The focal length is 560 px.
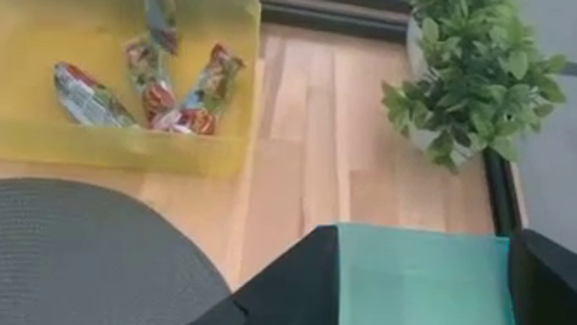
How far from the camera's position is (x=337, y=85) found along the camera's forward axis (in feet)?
2.016

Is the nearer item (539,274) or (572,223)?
(539,274)

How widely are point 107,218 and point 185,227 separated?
6.4 centimetres

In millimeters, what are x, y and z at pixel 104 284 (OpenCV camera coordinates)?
(-144, 97, 464)

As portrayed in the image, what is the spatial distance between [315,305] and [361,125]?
1.662ft

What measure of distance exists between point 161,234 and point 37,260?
0.095 m

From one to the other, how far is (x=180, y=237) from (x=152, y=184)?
6.1cm

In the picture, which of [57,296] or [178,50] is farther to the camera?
[178,50]

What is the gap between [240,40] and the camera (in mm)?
596

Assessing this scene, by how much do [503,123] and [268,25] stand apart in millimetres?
309

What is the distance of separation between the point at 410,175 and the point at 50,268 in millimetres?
331

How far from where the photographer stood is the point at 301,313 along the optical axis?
7.8 cm

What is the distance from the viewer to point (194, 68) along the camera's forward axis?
597 mm

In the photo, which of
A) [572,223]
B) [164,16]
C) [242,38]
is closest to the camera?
[164,16]

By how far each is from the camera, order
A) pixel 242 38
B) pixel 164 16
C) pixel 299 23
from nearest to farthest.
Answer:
pixel 164 16 → pixel 242 38 → pixel 299 23

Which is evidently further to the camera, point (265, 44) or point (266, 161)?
point (265, 44)

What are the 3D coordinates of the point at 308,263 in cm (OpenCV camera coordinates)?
(0.4, 1.6, 9.0)

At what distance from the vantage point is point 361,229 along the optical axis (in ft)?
1.438

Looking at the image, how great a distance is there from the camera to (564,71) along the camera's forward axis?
79.18 inches

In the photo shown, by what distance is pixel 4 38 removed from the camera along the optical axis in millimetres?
577

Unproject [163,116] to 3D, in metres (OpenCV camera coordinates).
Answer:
(-0.112, -0.042, 0.531)

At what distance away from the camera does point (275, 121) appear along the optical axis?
0.577 meters

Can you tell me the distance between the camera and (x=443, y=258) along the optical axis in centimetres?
46.8
